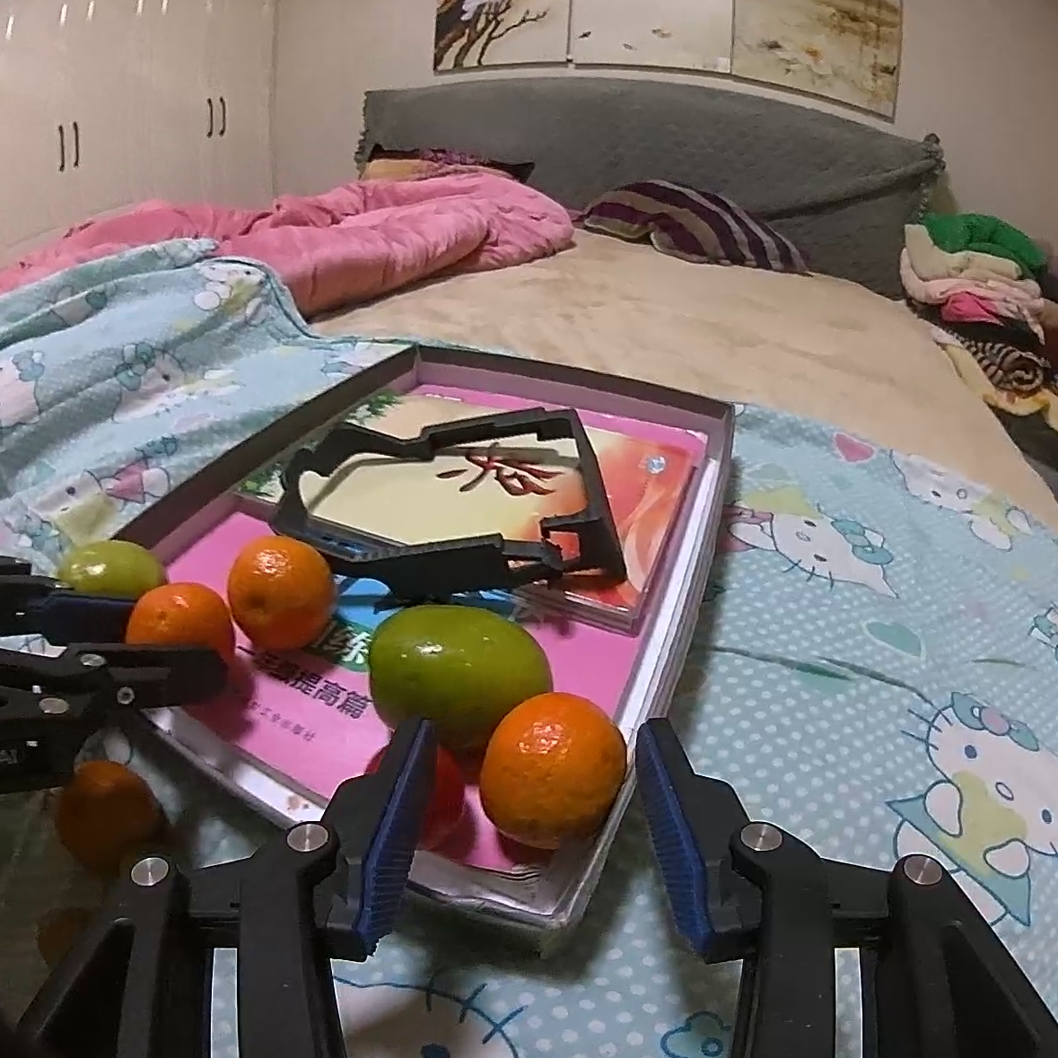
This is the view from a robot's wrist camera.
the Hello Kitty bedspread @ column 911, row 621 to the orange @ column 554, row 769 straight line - 193mm
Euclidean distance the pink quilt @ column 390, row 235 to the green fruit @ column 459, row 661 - 747mm
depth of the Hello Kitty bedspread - 212mm
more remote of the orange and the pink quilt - the pink quilt
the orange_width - 32mm
